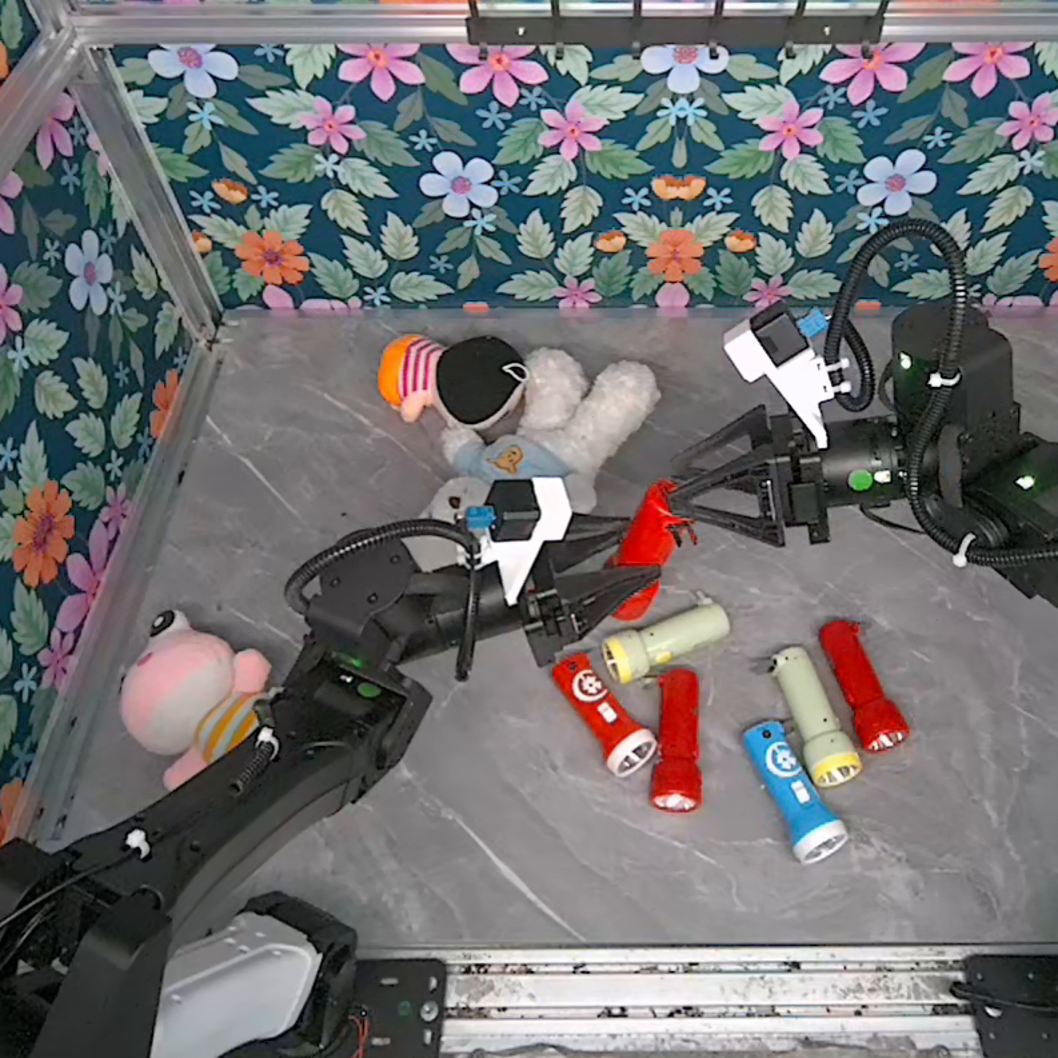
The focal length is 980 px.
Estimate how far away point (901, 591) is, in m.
0.99
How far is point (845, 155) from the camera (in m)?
1.09
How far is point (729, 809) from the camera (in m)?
0.84
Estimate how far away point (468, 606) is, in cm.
65.5
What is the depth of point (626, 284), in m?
1.23
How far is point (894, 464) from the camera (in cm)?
63.1
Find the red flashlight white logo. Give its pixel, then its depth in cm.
(629, 750), 84.4 cm
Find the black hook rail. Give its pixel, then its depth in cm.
(551, 31), 93.5 cm
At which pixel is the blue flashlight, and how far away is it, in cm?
(818, 837), 79.5 cm
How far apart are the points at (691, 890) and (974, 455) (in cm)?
46.4
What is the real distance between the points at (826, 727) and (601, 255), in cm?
61.2
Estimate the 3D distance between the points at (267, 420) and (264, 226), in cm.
23.3
